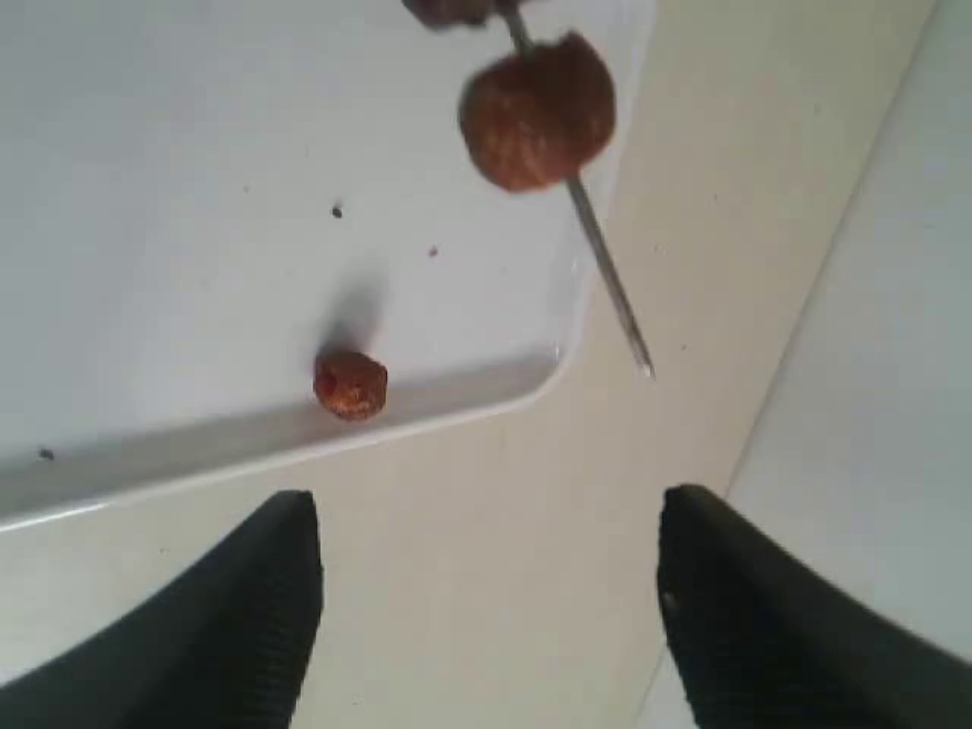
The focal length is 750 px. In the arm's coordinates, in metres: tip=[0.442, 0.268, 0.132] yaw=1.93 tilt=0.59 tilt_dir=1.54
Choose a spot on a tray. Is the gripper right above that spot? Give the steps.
Tray: at (187, 140)
Spot straight below the gripper: (227, 216)
Offset right in the image ≈ -0.007 m
Offset up in the image ≈ 0.024 m
Image right, in the arm's axes = (cos(yaw), sin(yaw)) = (cos(1.93), sin(1.93)) = (-0.352, 0.936)
Image up, in the arm's axes = (-sin(yaw), cos(yaw)) = (-0.936, -0.352)
Move = offset right × image right + offset up × image up = -0.007 × (-0.352, 0.936) + 0.024 × (-0.936, -0.352) = (-0.020, -0.015) m
Target = tip + move = (0.442, 0.268) + (-0.020, -0.015) = (0.422, 0.253) m
Length of the move = √((-0.020)² + (-0.015)²) = 0.025 m
Lined up (within 0.02 m)? 0.025 ≥ 0.02, so no
